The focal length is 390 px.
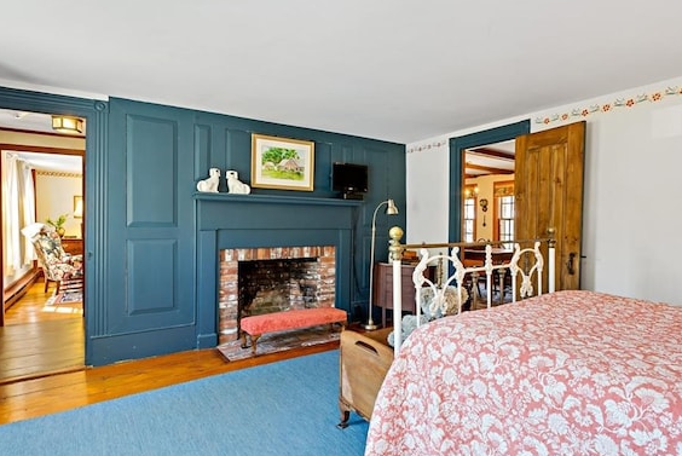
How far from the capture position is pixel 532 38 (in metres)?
2.18

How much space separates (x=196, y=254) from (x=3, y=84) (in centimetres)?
190

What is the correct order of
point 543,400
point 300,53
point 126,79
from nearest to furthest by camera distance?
point 543,400
point 300,53
point 126,79

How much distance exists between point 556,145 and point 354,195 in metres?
2.14

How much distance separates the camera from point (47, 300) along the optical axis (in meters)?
5.77

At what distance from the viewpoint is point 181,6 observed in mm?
1895

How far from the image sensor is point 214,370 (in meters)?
3.13

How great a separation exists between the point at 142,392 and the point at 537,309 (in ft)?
8.54

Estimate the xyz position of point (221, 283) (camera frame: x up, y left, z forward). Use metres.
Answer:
(-0.55, 1.17, 3.81)

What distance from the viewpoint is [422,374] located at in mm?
1525

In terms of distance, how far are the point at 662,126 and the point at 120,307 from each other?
450cm

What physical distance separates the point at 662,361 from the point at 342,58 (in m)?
2.20

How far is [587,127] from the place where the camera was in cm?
324

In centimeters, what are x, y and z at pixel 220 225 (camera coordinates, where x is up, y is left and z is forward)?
(2, 116, 375)

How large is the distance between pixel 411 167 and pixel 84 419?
4.12m

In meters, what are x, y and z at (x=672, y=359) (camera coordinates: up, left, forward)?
(-0.42, -1.05, 1.21)

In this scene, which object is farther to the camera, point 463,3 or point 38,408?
point 38,408

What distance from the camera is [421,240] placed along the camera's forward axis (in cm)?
486

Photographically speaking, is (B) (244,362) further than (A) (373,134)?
No

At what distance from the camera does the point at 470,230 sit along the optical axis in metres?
9.40

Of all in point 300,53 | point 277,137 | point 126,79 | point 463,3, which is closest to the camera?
point 463,3

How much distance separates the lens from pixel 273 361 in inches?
131

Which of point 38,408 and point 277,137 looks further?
point 277,137
